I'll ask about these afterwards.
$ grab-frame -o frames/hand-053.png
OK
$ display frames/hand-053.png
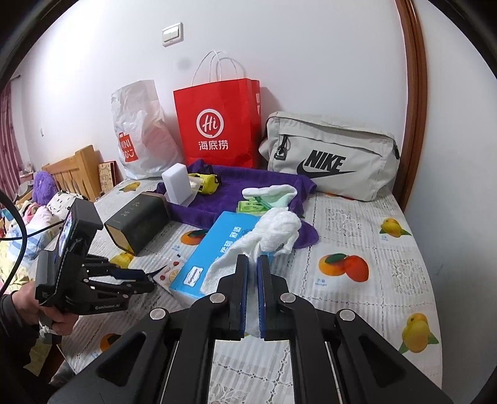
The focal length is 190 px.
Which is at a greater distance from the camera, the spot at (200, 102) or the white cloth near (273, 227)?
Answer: spot at (200, 102)
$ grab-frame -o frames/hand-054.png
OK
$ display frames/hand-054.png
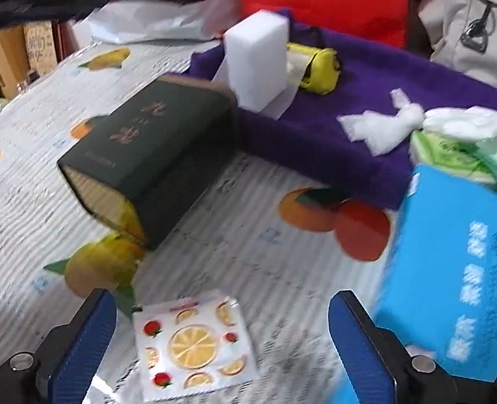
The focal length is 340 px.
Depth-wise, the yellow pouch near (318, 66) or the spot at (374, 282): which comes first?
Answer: spot at (374, 282)
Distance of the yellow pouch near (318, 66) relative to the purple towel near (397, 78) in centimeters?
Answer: 11.0
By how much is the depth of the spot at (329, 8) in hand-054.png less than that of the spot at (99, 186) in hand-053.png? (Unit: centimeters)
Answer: 47.7
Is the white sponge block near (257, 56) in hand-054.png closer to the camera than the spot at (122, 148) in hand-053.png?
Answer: Yes
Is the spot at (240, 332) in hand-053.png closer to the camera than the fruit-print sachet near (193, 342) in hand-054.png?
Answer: Yes
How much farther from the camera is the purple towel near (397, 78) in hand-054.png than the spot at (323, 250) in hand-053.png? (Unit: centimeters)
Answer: 5.6
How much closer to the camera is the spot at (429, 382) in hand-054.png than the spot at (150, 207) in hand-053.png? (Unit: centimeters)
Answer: 25.9
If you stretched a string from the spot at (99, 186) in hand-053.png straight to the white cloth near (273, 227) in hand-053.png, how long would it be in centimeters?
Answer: 116.9
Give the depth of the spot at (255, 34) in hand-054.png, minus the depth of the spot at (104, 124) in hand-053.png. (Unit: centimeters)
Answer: -45.6
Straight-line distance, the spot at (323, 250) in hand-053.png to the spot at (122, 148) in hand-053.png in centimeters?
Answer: 64.6
